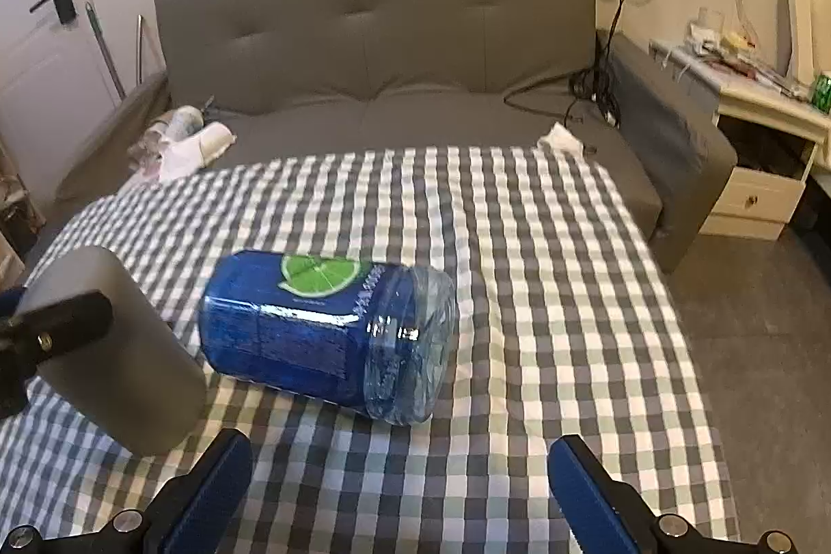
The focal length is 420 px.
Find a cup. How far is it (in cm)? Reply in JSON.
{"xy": [122, 354], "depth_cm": 15.4}
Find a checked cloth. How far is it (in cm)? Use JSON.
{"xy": [539, 341], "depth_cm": 22.1}
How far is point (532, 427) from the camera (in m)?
0.19
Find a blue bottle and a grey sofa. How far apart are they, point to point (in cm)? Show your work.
Blue bottle: pixel (327, 334), depth ≈ 16.0 cm
Grey sofa: pixel (375, 26), depth ≈ 83.7 cm
Gap across the image ≈ 71.6 cm
Depth gap = 83.7 - 16.0 = 67.7 cm
Total distance = sqrt(gap across the image^2 + depth gap^2) = sqrt(71.6^2 + 67.7^2) = 98.5 cm
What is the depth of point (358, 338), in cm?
15.6
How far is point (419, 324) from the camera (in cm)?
16.2
